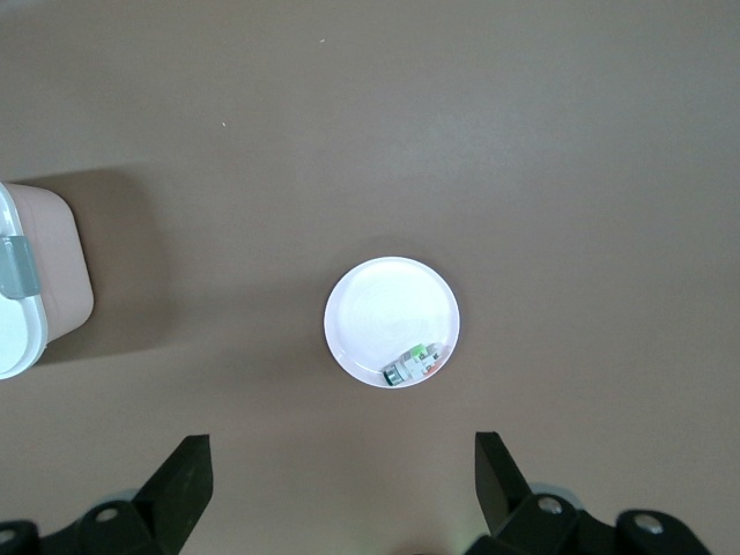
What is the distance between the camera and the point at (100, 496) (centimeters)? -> About 68.3 cm
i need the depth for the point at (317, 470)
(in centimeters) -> About 66.8 cm
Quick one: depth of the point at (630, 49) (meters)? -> About 0.565 m
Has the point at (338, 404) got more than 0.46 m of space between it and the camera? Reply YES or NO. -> YES
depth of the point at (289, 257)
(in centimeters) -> About 61.8 cm
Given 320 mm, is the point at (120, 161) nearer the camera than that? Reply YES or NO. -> NO
